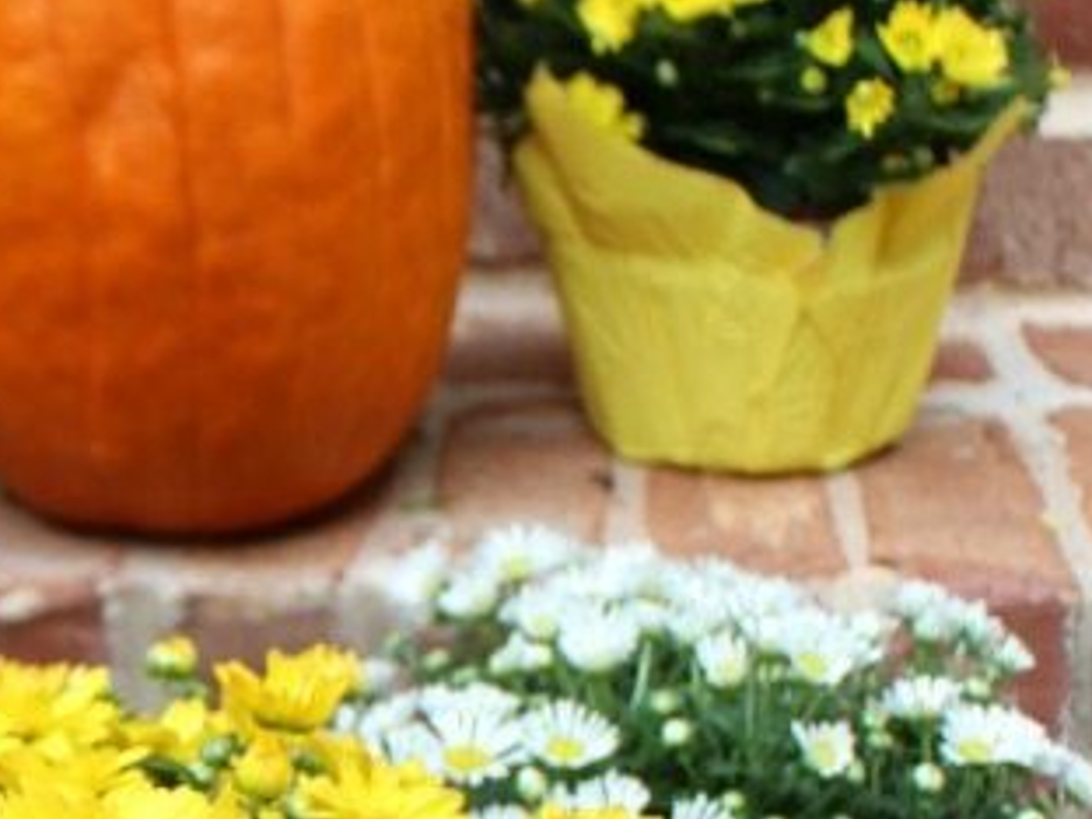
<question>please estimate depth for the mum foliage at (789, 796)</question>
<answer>The depth is 1.27 m.</answer>
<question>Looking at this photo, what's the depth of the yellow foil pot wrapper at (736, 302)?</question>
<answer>1.50 m, roughly.</answer>
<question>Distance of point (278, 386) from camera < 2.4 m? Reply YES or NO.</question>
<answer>YES</answer>
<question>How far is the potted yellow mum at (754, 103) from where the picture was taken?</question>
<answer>Somewhere near 1.44 m.</answer>
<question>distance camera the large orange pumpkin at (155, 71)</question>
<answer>About 1.42 m.</answer>
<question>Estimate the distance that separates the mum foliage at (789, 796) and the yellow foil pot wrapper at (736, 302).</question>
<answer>Looks like 0.30 m.</answer>
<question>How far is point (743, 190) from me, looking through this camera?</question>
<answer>Its depth is about 1.46 m.</answer>
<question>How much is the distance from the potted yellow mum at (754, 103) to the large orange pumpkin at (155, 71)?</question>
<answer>approx 0.22 m</answer>
